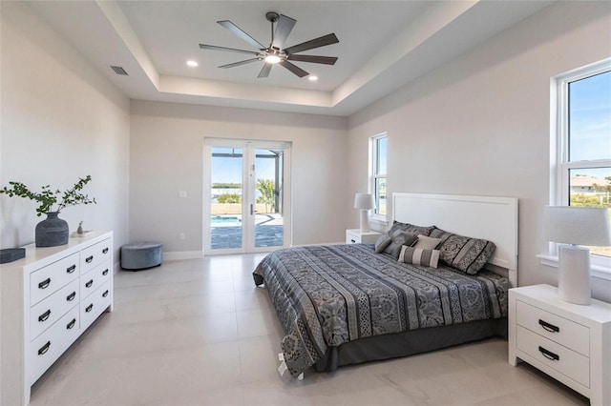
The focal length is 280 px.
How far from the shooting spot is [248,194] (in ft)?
18.5

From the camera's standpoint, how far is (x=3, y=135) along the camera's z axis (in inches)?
83.4

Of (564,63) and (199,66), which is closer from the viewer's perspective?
(564,63)

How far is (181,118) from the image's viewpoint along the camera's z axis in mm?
5113

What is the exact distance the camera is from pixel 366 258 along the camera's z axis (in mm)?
3221

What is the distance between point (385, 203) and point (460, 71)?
7.41ft

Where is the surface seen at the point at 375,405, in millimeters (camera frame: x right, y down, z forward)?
(423, 1223, 1714)

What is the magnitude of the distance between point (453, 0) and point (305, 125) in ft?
11.6

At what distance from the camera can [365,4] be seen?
274cm

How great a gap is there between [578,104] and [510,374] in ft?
7.08

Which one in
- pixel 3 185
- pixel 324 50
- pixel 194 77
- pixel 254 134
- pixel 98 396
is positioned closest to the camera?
pixel 98 396

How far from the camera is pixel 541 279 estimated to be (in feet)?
7.91

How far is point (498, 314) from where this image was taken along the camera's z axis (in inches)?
94.3

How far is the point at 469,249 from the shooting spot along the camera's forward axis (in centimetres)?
279

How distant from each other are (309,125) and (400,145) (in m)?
2.15

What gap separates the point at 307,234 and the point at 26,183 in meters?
4.33

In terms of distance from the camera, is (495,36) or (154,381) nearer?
(154,381)

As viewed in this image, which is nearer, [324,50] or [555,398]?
[555,398]

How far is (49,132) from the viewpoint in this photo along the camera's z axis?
266 cm

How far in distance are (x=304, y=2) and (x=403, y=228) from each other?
282cm

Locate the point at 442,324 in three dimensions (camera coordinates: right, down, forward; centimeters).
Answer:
(107, 95, 222)

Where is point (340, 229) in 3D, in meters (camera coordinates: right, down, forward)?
(0.74, 0.56, 6.08)

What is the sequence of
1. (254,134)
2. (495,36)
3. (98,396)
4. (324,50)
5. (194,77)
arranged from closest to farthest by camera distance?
(98,396)
(495,36)
(324,50)
(194,77)
(254,134)
